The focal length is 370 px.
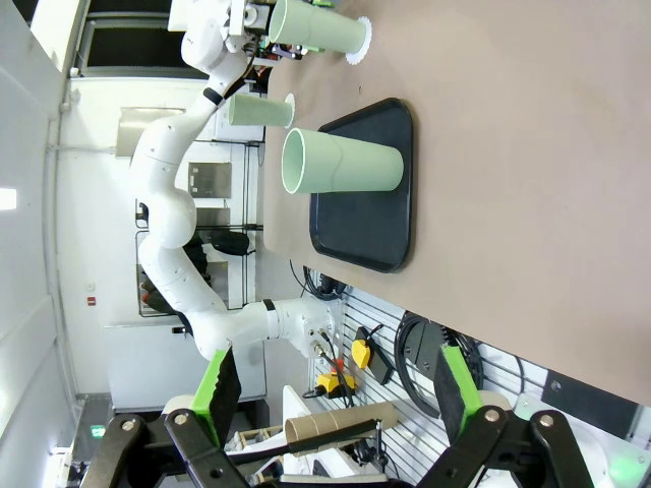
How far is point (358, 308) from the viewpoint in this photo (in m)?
0.93

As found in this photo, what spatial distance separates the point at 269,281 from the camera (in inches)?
159.25

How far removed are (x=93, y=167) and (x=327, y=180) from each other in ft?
14.07

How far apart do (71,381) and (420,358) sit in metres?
4.63

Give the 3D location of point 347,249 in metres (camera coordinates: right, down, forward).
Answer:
(0.038, -0.010, 0.675)

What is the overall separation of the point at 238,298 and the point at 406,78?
4246mm

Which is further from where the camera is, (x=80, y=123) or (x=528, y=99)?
(x=80, y=123)

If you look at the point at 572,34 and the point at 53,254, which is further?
the point at 53,254

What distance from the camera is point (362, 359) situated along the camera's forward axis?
0.85 meters

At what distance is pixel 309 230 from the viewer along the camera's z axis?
79.6cm

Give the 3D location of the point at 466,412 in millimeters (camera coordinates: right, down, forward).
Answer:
(42, 47, 98)

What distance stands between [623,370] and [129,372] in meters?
4.65

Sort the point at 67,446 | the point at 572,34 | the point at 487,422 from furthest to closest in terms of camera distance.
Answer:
the point at 67,446
the point at 572,34
the point at 487,422

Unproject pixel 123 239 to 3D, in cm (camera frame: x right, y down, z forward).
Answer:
(-237.5, -18.0, 387.0)

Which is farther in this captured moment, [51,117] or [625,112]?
[51,117]

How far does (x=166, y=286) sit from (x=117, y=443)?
85.0 centimetres

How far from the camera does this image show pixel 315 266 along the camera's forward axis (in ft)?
2.63

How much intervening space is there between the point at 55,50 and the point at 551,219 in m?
4.82

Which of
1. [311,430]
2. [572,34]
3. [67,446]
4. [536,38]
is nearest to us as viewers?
[572,34]

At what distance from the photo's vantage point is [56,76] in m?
3.10

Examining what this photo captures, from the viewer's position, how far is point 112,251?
3.83m

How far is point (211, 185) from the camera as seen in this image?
416.6 centimetres

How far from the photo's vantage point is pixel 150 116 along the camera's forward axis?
3808 millimetres
